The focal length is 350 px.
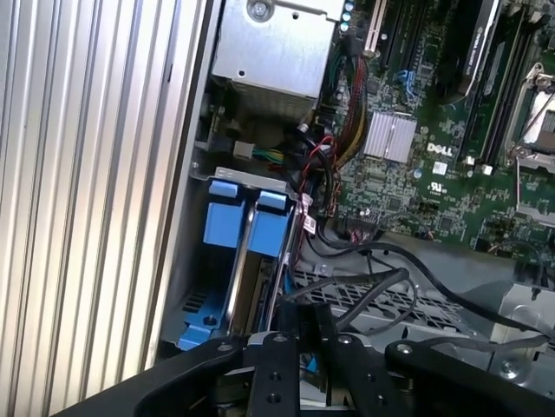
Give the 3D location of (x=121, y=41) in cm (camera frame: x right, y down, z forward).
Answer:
(-15.8, -17.5, 34.7)

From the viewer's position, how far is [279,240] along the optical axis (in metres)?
0.216

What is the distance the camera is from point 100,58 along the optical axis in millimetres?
348

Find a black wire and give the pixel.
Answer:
[379,288]

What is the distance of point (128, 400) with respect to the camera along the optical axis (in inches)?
3.01

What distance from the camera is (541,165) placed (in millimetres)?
339

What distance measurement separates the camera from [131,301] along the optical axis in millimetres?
379

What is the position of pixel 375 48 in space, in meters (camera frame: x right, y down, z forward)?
(0.095, -0.159, 0.328)

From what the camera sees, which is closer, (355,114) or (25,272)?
(355,114)

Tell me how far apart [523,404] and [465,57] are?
273 millimetres

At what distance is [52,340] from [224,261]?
221 millimetres

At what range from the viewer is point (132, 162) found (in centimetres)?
36.3

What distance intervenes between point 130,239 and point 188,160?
21.5cm

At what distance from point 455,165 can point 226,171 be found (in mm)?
254

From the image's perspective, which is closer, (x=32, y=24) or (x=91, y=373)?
(x=32, y=24)

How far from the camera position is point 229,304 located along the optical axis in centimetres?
23.4

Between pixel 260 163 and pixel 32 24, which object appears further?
pixel 32 24

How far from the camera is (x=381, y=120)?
13.16 inches
